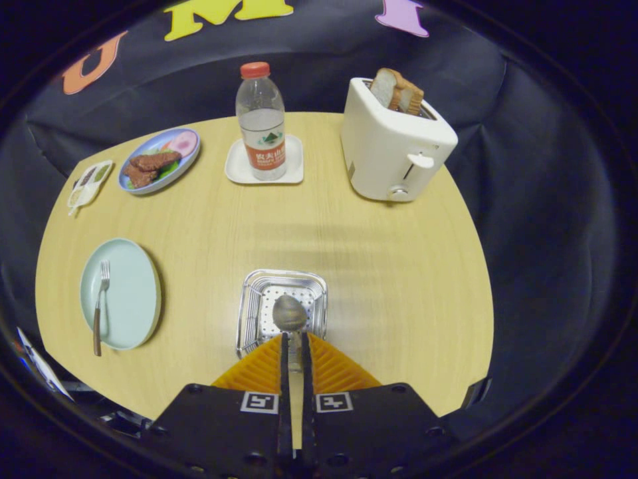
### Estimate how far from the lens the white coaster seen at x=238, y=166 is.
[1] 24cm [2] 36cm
2

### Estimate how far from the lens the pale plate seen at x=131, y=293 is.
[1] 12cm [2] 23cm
2

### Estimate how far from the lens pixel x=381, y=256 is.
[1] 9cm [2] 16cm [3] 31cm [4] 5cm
3

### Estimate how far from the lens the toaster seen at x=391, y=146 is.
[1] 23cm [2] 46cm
1

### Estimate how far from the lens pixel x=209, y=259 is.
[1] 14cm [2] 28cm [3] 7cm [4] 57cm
2

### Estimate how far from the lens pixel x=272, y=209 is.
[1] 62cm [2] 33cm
2

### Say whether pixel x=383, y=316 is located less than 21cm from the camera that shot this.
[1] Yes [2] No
2

